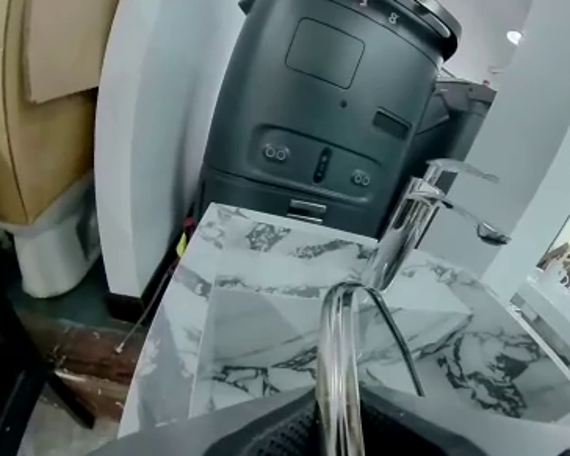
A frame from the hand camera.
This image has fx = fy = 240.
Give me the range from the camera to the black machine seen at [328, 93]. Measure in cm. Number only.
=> 53.8
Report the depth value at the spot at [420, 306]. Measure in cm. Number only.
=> 27.8
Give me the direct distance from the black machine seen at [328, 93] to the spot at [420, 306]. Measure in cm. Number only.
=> 51.2
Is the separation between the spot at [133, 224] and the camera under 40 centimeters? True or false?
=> false
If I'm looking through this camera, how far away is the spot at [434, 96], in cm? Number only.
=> 85.3
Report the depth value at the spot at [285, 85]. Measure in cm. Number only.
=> 53.0
